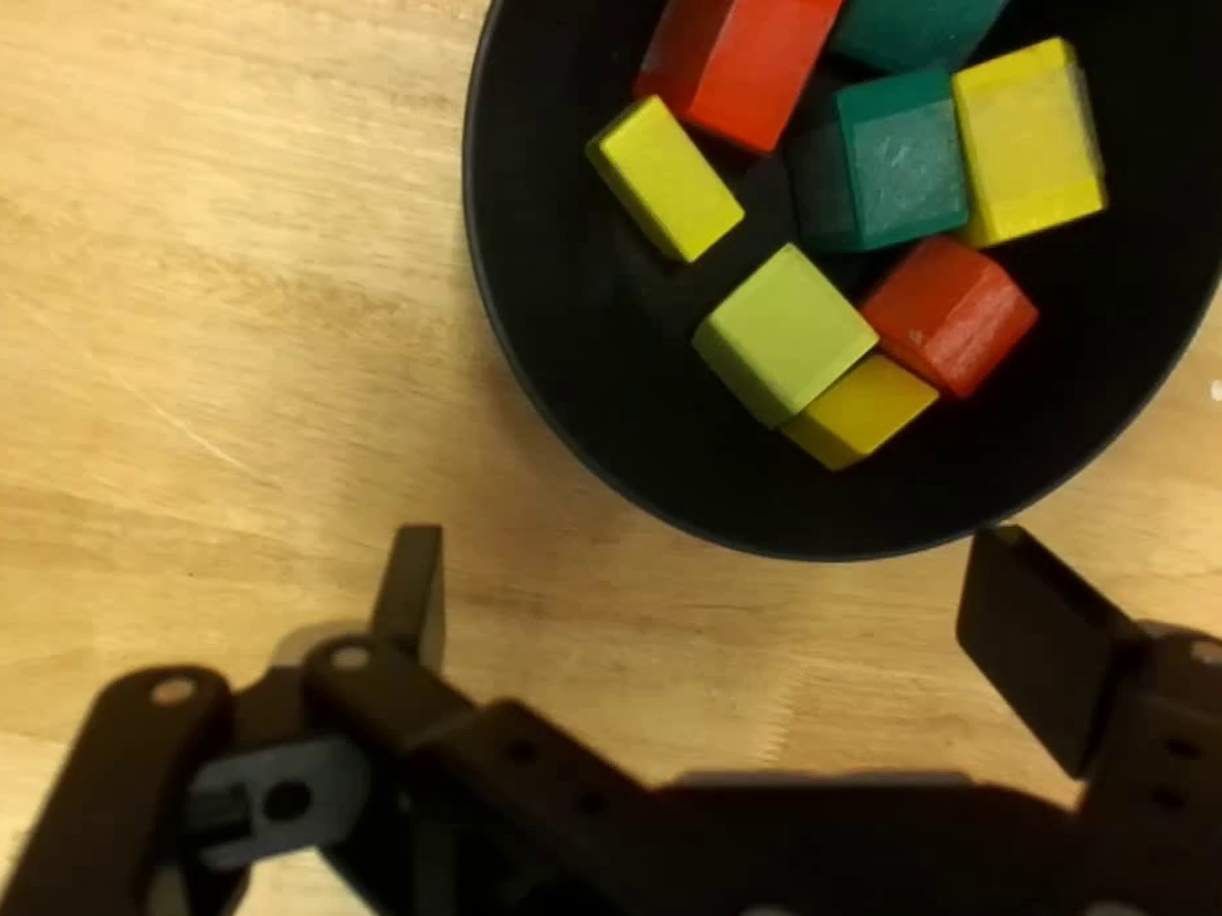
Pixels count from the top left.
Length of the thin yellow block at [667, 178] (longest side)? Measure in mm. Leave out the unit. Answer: 38
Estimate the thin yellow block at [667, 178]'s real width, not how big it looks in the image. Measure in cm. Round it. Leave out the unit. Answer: 2
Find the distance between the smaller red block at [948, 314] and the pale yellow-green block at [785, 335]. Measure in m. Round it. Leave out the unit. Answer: 0.04
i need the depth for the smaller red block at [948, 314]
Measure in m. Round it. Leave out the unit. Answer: 0.23
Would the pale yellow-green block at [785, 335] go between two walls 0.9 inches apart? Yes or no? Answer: no
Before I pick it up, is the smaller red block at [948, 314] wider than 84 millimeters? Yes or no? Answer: no
